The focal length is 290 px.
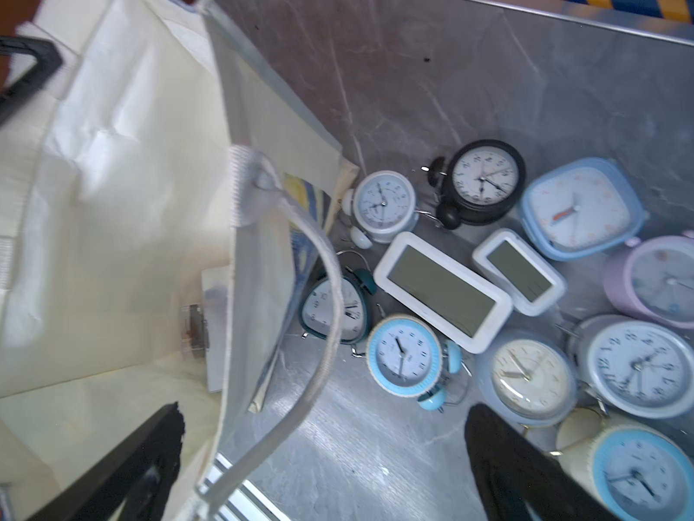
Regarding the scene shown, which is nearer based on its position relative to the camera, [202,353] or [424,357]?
[424,357]

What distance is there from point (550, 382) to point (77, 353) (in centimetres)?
46.1

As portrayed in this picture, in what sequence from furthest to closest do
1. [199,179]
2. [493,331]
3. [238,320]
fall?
1. [199,179]
2. [493,331]
3. [238,320]

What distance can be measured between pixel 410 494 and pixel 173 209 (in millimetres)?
431

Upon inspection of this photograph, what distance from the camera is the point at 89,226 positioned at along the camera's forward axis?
267mm

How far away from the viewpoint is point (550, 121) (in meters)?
0.384

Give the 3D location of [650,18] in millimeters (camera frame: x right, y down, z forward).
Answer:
(369, -276, 381)

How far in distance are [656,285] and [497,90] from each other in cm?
27.3

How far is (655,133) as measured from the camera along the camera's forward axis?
36.0cm

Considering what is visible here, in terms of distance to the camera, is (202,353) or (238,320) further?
(202,353)

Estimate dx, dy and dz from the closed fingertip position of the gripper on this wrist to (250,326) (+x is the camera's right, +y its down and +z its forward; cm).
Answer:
(-5.0, -1.3, 7.1)

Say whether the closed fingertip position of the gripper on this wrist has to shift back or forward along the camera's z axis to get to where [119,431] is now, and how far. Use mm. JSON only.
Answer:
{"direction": "forward", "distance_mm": 136}

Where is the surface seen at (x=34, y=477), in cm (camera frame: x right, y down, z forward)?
(-20.2, 13.1, 17.5)

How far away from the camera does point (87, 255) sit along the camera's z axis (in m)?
0.271

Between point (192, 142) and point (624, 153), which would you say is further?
point (624, 153)

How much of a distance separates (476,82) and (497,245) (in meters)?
0.220

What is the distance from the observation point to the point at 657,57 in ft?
1.216

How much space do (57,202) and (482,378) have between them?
435 millimetres

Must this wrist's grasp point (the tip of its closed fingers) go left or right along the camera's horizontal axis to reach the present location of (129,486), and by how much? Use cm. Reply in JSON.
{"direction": "left", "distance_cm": 4.7}

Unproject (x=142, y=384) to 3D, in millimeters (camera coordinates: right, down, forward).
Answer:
(-223, 125, 301)

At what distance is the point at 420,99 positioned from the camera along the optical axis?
423 mm

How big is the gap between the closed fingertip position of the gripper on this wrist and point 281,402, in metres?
0.348

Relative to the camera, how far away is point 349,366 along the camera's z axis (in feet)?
1.283

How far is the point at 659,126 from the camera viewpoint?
14.19 inches

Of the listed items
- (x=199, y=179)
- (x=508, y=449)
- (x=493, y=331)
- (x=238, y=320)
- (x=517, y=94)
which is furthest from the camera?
(x=517, y=94)

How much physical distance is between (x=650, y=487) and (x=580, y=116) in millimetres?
364

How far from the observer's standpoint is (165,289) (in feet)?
1.259
